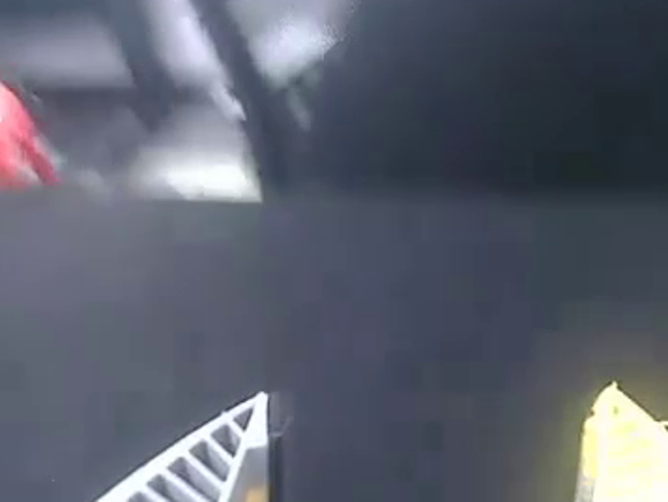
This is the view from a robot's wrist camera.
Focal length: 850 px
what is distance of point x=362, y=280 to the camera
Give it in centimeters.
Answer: 43.9 cm
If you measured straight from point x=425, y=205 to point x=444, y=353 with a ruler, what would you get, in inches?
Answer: 4.9 in
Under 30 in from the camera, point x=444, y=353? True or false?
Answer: true
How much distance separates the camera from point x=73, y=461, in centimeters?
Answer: 37.2 cm
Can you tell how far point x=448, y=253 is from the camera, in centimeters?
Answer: 44.5 cm
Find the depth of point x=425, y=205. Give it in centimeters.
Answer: 48.6 cm
